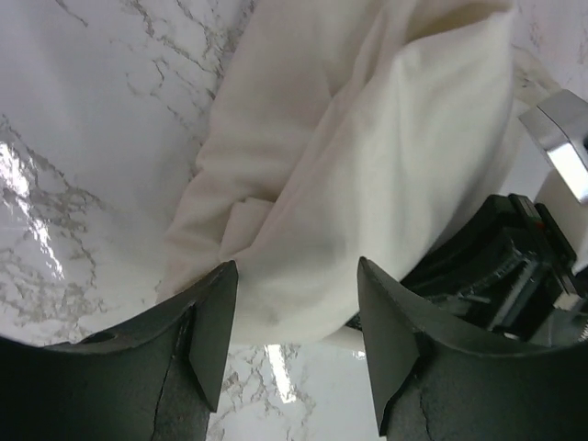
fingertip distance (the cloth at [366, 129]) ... 6.3 centimetres
